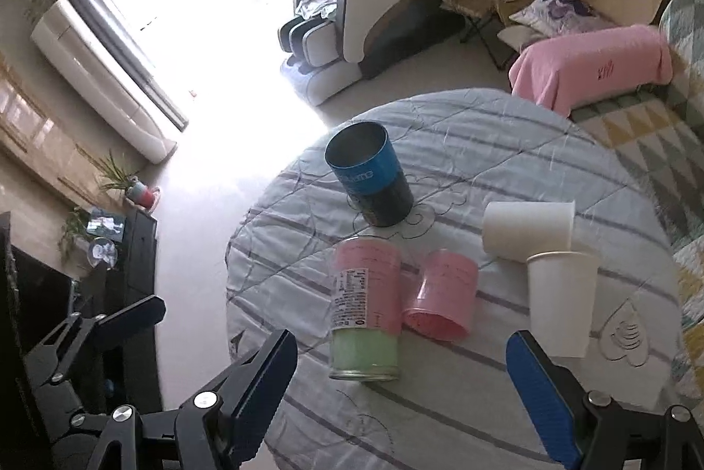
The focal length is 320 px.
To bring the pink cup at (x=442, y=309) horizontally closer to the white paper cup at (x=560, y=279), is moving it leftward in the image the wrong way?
Yes
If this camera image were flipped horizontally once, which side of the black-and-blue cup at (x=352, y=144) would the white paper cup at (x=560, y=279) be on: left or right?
Left
